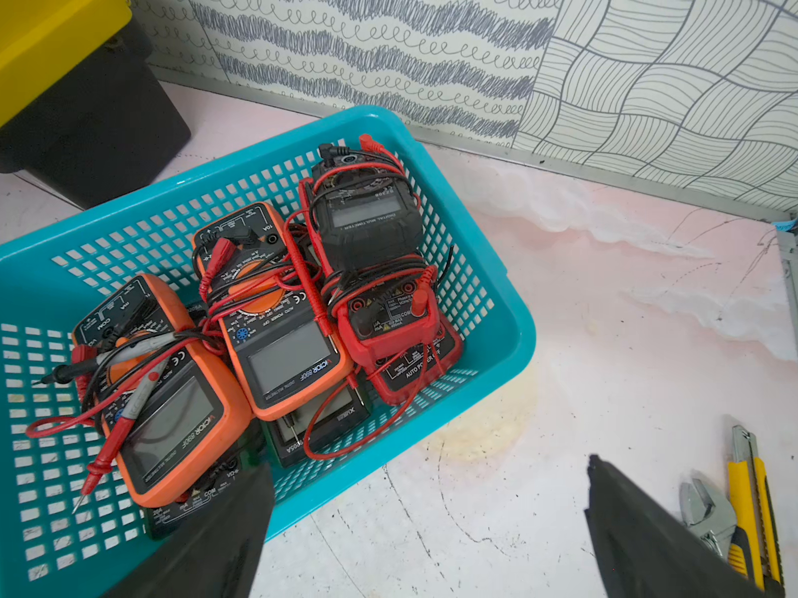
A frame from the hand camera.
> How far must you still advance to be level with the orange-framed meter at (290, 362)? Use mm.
Approx. 145 mm.
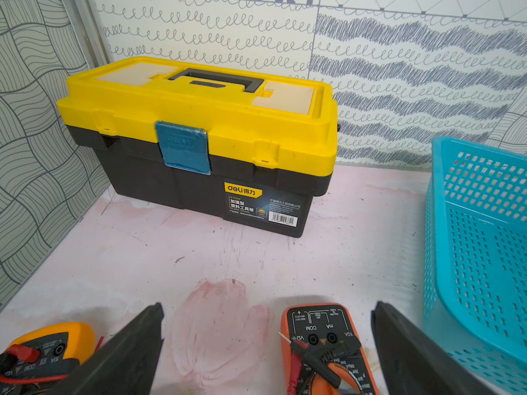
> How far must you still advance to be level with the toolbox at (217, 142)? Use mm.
Approx. 186 mm.
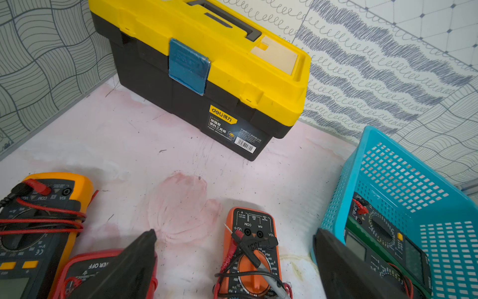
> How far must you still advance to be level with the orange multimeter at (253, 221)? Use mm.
Approx. 114 mm.
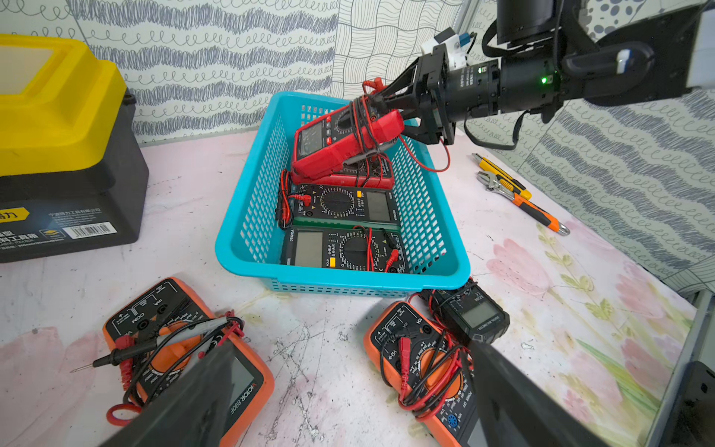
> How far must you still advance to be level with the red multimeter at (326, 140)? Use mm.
Approx. 311 mm.
